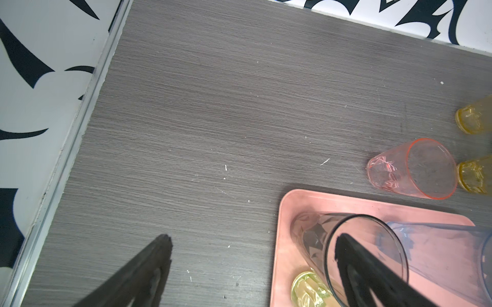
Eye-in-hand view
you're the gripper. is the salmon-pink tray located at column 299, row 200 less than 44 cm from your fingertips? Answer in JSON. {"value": true}
